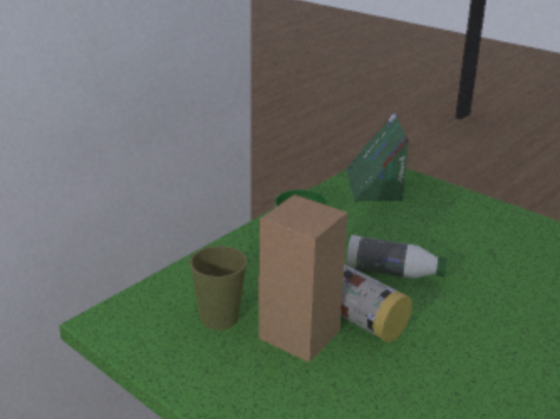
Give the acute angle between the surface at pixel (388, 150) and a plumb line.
35 deg

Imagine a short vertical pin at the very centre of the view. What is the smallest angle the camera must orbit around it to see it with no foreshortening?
29 deg

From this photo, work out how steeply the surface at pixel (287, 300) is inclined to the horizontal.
90 deg

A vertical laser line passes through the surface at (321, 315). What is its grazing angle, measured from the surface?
0 deg

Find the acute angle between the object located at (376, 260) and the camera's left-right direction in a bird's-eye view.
16 deg

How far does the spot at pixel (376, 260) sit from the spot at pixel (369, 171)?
28.8 centimetres

